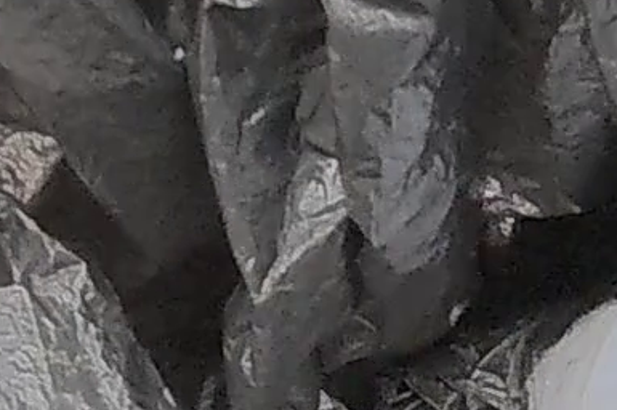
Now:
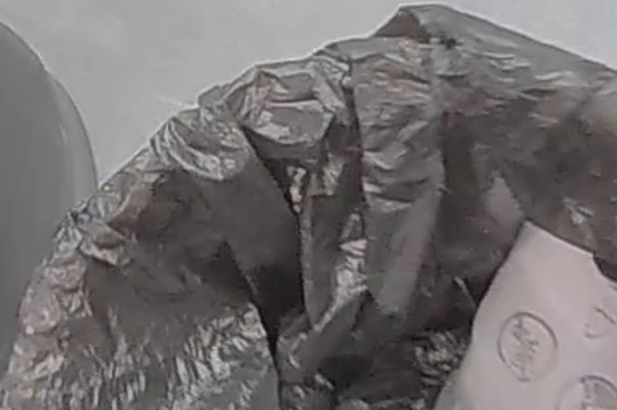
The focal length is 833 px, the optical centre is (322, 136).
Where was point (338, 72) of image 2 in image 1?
out of view
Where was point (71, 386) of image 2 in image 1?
out of view
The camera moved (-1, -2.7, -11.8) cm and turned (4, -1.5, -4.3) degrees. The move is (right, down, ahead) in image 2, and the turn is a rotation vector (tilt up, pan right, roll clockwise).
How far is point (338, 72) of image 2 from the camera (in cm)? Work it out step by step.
Match in image 1: out of view, so can't triangulate
Depth by eye ≈ 22.1 cm
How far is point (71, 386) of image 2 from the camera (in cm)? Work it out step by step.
Match in image 1: out of view, so can't triangulate
Depth by eye ≈ 22.9 cm
